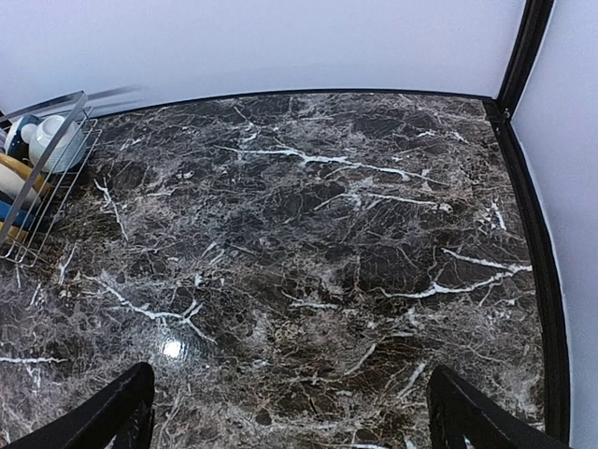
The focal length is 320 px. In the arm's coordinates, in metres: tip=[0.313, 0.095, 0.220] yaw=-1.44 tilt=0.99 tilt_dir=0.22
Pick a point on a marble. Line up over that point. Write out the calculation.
Marble: pixel (293, 252)
Going straight down, the gripper lands at: (323, 394)
Offset right in the picture ~ -0.027 m
Offset up in the picture ~ 0.154 m
Picture right, in the arm's axes = (cos(yaw), sin(yaw)) = (cos(-1.44), sin(-1.44)) = (0.130, -0.991)
Picture up, in the arm's axes = (-sin(yaw), cos(yaw)) = (0.991, 0.130)
Move = offset right * picture right + offset up * picture up = -0.027 * (0.130, -0.991) + 0.154 * (0.991, 0.130) = (0.149, 0.047) m
Goal = tip + move = (0.313, 0.095) + (0.149, 0.047) = (0.462, 0.142) m
Length of the move = sqrt(0.149**2 + 0.047**2) = 0.156 m
Lined up before the move (within 0.02 m)? 0.156 >= 0.02, so no
